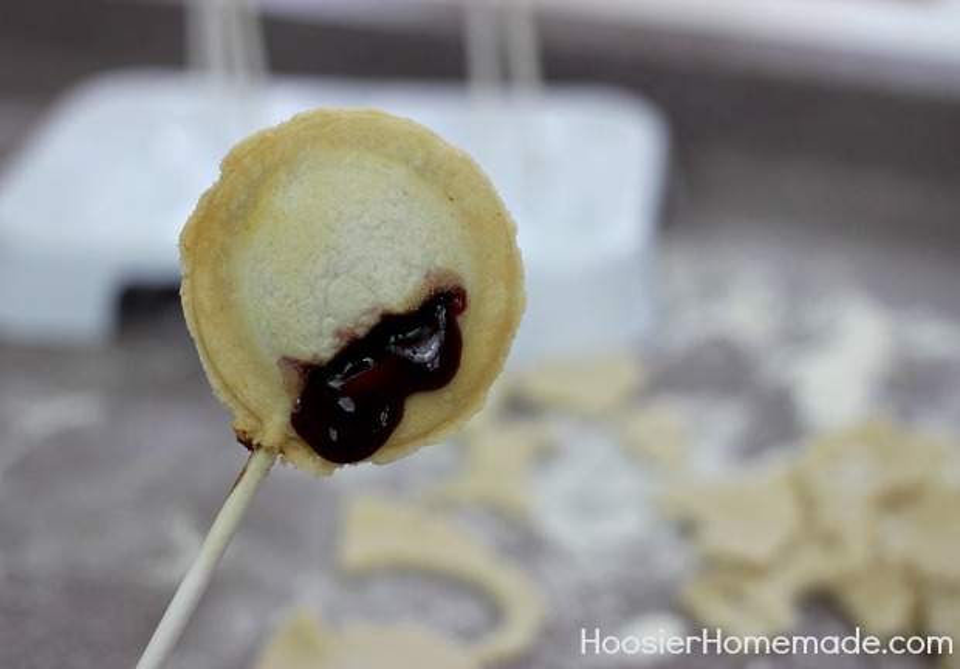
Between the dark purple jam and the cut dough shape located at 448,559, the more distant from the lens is the cut dough shape.
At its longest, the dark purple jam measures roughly 4 centimeters.
